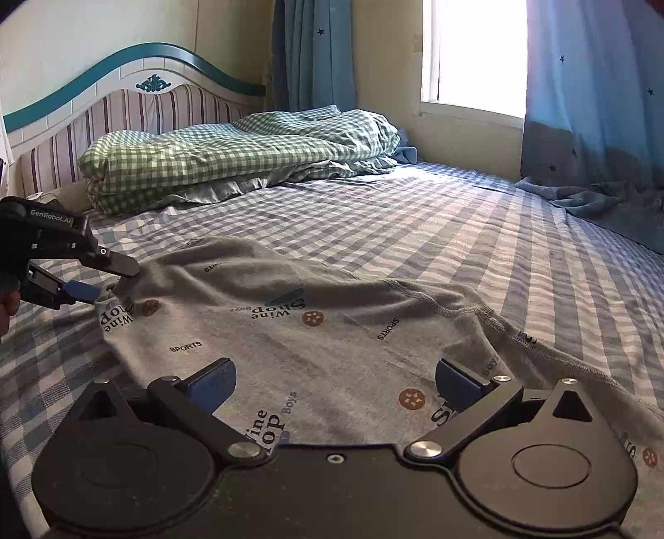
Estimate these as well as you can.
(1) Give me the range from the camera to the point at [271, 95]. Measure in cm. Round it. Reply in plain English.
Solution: Close to 146 centimeters.
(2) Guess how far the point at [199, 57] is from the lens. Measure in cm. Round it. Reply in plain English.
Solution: Roughly 107 centimeters.
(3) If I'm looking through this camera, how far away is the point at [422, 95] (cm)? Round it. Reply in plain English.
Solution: Looks like 118 centimeters.
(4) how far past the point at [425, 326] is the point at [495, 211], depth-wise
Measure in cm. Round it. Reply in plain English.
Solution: My estimate is 39 centimeters.
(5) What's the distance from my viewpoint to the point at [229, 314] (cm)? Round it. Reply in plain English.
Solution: Depth: 24 centimeters.
